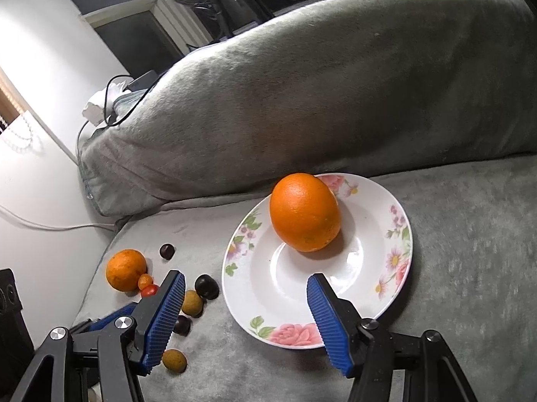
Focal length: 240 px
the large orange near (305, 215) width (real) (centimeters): 6
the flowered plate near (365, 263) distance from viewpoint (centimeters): 18
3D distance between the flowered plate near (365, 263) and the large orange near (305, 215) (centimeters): 7
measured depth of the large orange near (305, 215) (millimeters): 191
